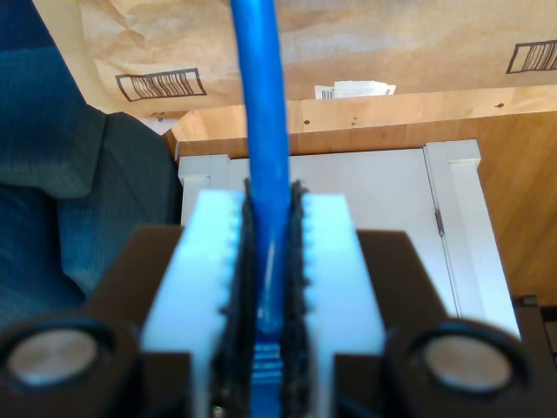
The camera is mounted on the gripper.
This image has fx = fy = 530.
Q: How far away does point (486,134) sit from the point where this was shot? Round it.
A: roughly 82 in
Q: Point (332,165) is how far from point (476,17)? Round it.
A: roughly 64 in
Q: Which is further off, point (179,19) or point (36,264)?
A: point (36,264)
